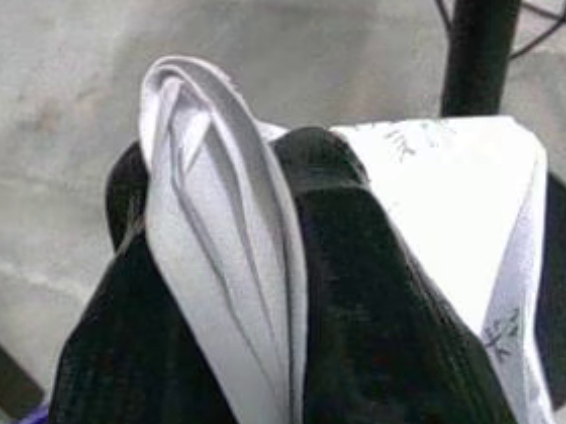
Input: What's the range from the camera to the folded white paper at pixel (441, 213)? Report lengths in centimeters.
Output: 10.9 centimeters
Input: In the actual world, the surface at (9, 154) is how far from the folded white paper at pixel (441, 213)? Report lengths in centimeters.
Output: 82.3 centimeters
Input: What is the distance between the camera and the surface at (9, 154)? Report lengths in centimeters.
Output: 86.6 centimeters
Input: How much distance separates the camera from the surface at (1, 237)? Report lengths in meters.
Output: 0.819 meters
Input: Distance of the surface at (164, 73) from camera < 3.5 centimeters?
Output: Nope
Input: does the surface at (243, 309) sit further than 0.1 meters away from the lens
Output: Nope
